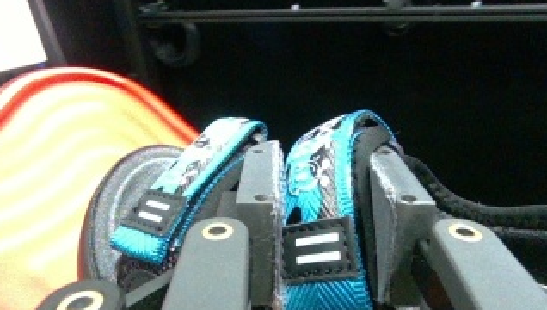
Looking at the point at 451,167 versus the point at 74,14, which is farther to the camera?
the point at 74,14

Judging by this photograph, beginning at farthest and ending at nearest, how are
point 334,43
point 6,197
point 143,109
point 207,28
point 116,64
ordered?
point 116,64
point 207,28
point 334,43
point 143,109
point 6,197

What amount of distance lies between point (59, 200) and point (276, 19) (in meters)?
1.188

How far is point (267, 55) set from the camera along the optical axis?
143.1 centimetres

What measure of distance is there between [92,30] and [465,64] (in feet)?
4.791

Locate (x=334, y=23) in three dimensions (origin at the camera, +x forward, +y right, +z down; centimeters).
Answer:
(126.6, 21.1, -45.3)

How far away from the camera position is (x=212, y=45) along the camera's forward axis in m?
1.506

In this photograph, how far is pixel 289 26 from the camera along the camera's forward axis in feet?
4.392

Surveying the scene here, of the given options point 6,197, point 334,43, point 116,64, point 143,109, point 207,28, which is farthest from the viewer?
point 116,64

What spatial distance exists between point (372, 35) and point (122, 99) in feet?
3.539

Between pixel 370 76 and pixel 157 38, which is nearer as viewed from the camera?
pixel 370 76

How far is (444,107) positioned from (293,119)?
0.573 metres

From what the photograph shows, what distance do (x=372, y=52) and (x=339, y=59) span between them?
0.119 meters

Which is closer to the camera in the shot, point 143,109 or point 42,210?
point 42,210

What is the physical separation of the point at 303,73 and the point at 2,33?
1253 mm

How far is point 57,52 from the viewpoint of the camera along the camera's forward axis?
1703 mm

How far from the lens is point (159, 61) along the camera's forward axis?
1.631m

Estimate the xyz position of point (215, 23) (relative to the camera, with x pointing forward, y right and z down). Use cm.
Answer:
(143.3, -22.0, -50.7)

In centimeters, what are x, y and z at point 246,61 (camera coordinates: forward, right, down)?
(147.8, -10.4, -37.2)

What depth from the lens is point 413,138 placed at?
4.455 feet

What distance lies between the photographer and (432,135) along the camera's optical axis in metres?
1.324

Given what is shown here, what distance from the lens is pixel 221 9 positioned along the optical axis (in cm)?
141.0

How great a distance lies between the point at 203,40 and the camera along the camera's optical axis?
4.948 ft
